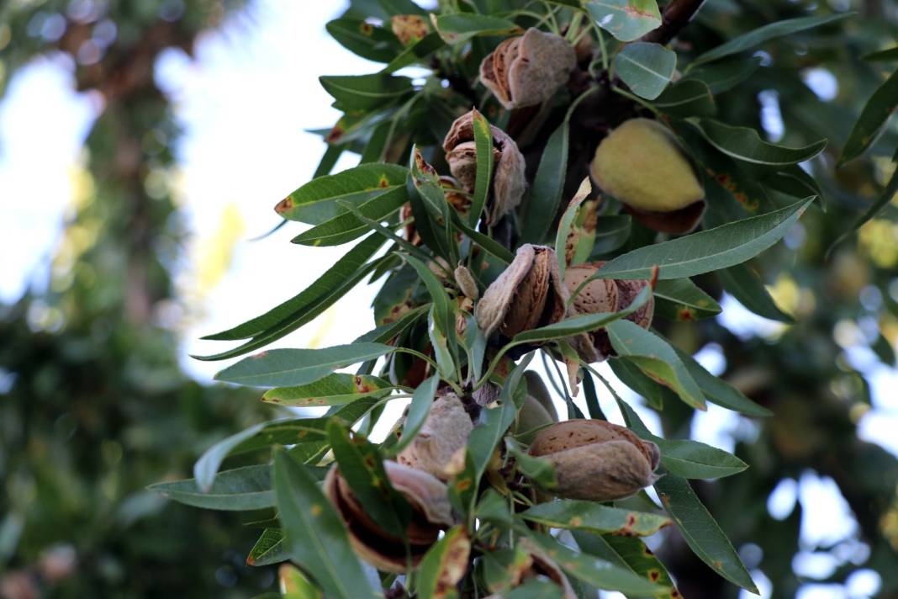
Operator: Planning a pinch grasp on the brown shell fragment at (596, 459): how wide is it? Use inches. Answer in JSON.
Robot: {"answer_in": 0.9}
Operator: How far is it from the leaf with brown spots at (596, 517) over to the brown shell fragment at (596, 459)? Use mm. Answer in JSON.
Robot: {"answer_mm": 21}
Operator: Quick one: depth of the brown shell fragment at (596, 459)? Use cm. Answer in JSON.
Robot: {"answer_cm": 43.7}
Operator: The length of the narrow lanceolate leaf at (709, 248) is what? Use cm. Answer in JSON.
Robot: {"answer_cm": 7.3}
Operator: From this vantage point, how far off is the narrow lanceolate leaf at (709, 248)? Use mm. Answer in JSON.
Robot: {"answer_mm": 477}
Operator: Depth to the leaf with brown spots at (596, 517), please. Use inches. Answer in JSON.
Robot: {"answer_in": 16.7}
